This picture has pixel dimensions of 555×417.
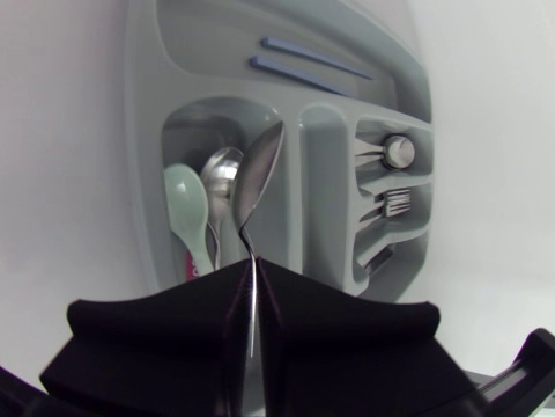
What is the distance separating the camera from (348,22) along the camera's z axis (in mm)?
164

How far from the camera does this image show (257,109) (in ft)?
0.361

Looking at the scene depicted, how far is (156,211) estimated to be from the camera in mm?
87

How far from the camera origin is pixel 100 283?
0.101 meters

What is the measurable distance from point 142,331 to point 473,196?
67.5 centimetres

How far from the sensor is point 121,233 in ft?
0.353

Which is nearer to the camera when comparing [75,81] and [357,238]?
[75,81]

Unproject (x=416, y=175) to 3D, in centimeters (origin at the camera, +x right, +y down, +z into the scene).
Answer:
(16.9, -3.8, 28.5)

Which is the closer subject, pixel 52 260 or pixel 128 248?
pixel 52 260

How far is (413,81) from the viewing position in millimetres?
291

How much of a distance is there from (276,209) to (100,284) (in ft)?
0.314

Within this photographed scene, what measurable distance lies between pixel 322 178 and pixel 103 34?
150mm

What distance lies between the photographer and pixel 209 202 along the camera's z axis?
125 millimetres

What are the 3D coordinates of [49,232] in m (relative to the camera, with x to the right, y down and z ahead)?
(-0.097, 0.012, 0.081)

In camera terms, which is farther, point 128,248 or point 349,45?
point 349,45

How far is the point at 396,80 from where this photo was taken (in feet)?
1.006

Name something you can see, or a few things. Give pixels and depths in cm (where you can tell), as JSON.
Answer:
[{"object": "pale green spoon", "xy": [185, 197], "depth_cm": 11.5}, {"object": "silver spoon", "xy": [263, 156]}]

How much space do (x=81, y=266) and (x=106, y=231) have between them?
0.022m
